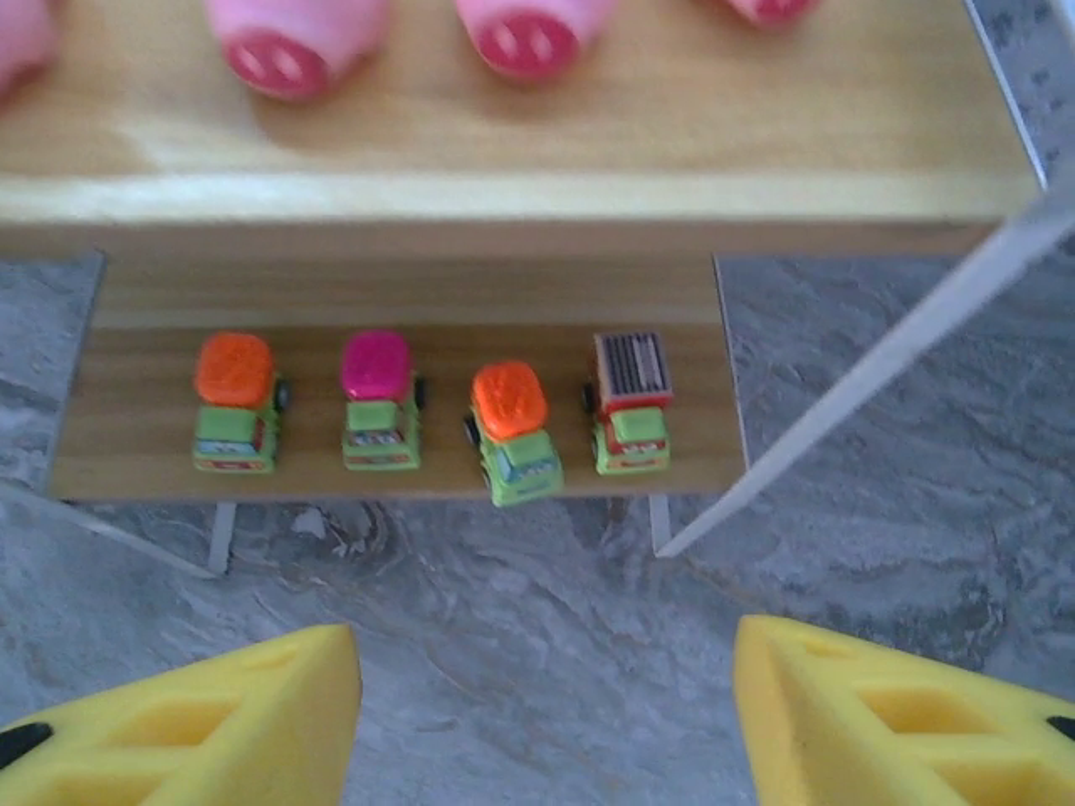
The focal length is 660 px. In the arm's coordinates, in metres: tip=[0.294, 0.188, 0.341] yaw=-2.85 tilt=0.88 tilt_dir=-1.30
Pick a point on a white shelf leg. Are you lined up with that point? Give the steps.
White shelf leg: at (1038, 227)
Spot straight below the gripper: (534, 697)
Offset right in the image ≈ 0.088 m
Offset up in the image ≈ 0.068 m
Image right, in the arm's axes = (cos(yaw), sin(yaw)) = (cos(-2.85), sin(-2.85)) = (-0.958, -0.287)
Image up, in the arm's axes = (-sin(yaw), cos(yaw)) = (0.287, -0.958)
Move = offset right × image right + offset up × image up = 0.088 × (-0.958, -0.287) + 0.068 × (0.287, -0.958) = (-0.065, -0.090) m
Target = tip + move = (0.294, 0.188) + (-0.065, -0.090) = (0.229, 0.098) m
Length of the move = √((-0.065)² + (-0.090)²) = 0.111 m
Lined up (within 0.02 m)? 0.111 ≥ 0.02, so no
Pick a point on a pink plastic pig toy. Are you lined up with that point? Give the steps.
Pink plastic pig toy: at (27, 29)
Spot straight below the gripper: (534, 697)
Offset right in the image ≈ -0.090 m
Offset up in the image ≈ 0.102 m
Image right, in the arm's axes = (cos(yaw), sin(yaw)) = (cos(-2.85), sin(-2.85)) = (-0.958, -0.287)
Image up, in the arm's axes = (-sin(yaw), cos(yaw)) = (0.287, -0.958)
Move = offset right × image right + offset up × image up = -0.090 × (-0.958, -0.287) + 0.102 × (0.287, -0.958) = (0.115, -0.072) m
Target = tip + move = (0.294, 0.188) + (0.115, -0.072) = (0.409, 0.116) m
Length of the move = √(0.115² + (-0.072)²) = 0.136 m
Lined up (within 0.02 m)? 0.136 ≥ 0.02, so no
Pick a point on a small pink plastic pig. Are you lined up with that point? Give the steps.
Small pink plastic pig: at (289, 49)
Spot straight below the gripper: (534, 697)
Offset right in the image ≈ -0.041 m
Offset up in the image ≈ 0.092 m
Image right, in the arm's axes = (cos(yaw), sin(yaw)) = (cos(-2.85), sin(-2.85)) = (-0.958, -0.287)
Image up, in the arm's axes = (-sin(yaw), cos(yaw)) = (0.287, -0.958)
Move = offset right × image right + offset up × image up = -0.041 × (-0.958, -0.287) + 0.092 × (0.287, -0.958) = (0.066, -0.076) m
Target = tip + move = (0.294, 0.188) + (0.066, -0.076) = (0.360, 0.112) m
Length of the move = √(0.066² + (-0.076)²) = 0.101 m
Lined up (within 0.02 m)? 0.101 ≥ 0.02, so no
